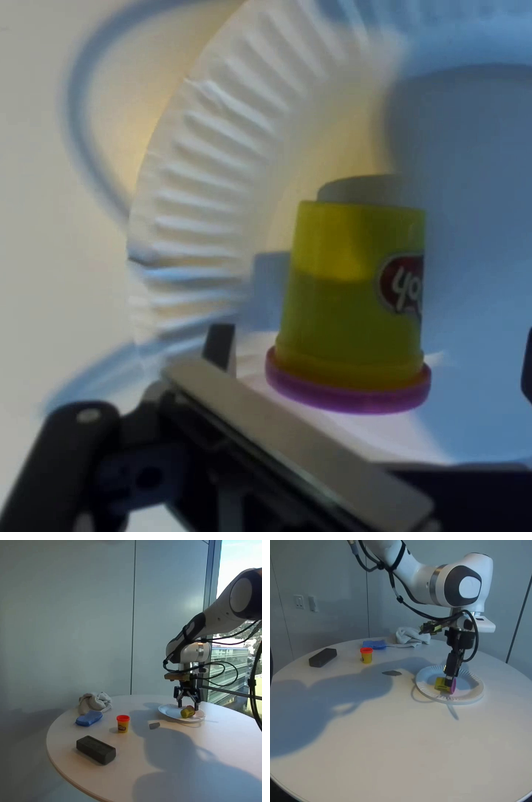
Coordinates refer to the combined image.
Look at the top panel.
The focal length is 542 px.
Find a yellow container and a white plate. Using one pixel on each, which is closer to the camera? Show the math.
Yellow container: at (356, 296), depth ≈ 13.9 cm
White plate: at (204, 170), depth ≈ 16.8 cm
Compare the depths: 13.9 < 16.8
Closer to the camera: yellow container
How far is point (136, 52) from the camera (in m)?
0.17
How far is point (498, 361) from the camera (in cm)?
18.6
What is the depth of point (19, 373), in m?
0.21
